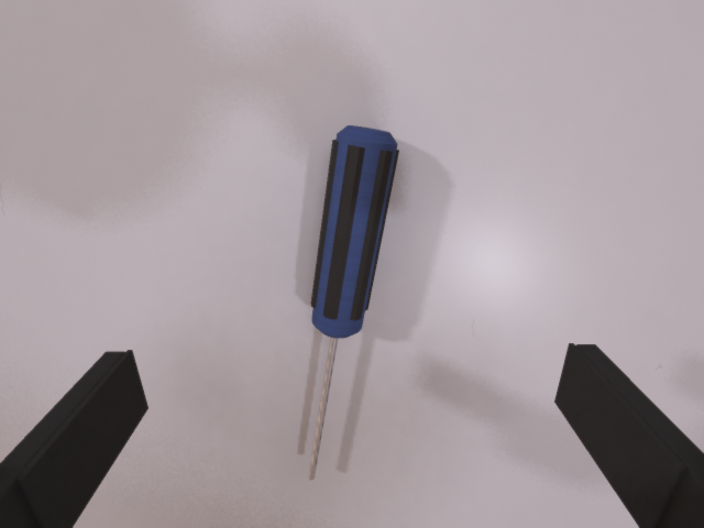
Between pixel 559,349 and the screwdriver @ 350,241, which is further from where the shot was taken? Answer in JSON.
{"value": "pixel 559,349"}

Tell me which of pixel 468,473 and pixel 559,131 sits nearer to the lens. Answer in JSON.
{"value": "pixel 559,131"}

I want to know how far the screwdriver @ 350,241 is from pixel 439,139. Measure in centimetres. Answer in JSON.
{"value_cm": 4.9}

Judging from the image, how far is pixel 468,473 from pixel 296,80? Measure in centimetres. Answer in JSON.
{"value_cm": 20.1}

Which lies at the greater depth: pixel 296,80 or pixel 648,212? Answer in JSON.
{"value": "pixel 648,212"}

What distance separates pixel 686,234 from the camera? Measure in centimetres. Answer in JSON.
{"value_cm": 15.7}

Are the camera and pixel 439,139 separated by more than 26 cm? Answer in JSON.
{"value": false}

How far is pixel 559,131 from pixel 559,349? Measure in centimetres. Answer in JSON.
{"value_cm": 9.5}

